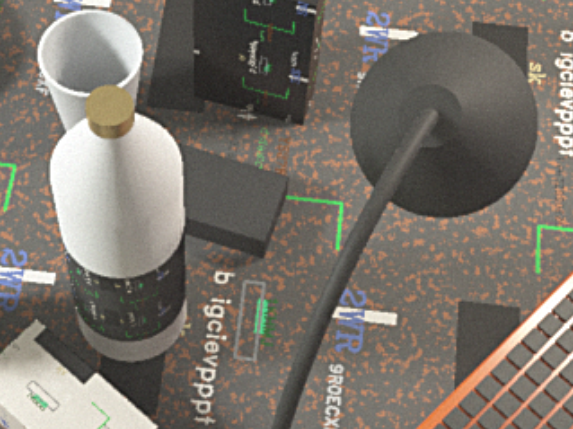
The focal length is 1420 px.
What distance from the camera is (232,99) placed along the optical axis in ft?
4.04

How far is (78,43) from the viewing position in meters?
1.18

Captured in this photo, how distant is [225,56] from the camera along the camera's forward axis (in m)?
1.18

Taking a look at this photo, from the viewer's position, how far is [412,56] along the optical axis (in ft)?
3.13

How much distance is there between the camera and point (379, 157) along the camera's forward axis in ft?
3.13

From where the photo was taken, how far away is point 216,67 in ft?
3.92
